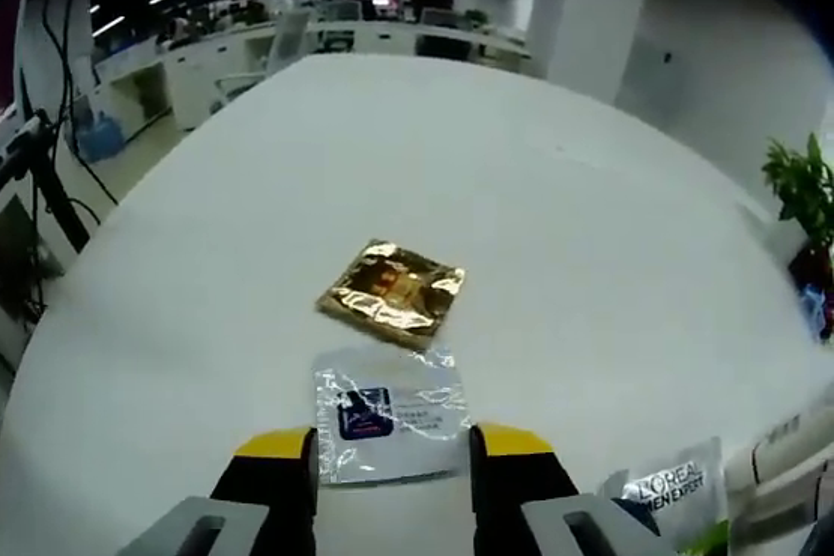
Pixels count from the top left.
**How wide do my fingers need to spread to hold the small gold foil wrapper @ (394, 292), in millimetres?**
61 mm, roughly.

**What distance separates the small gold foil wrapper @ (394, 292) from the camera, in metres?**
Its depth is about 0.175 m.

